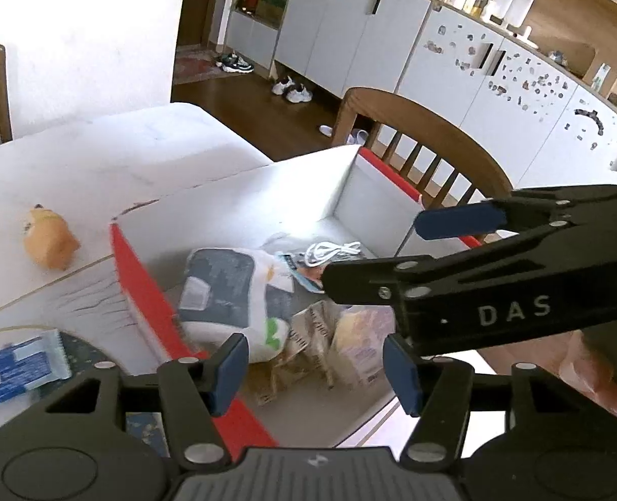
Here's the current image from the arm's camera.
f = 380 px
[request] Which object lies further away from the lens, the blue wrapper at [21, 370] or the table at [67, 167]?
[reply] the table
